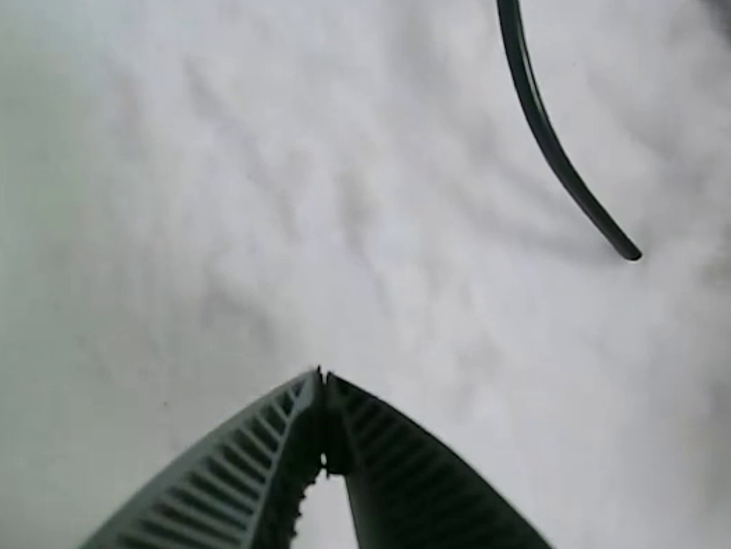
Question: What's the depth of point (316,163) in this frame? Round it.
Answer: About 7 in.

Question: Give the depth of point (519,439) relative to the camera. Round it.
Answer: About 6 in.

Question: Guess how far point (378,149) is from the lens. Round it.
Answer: About 6 in.

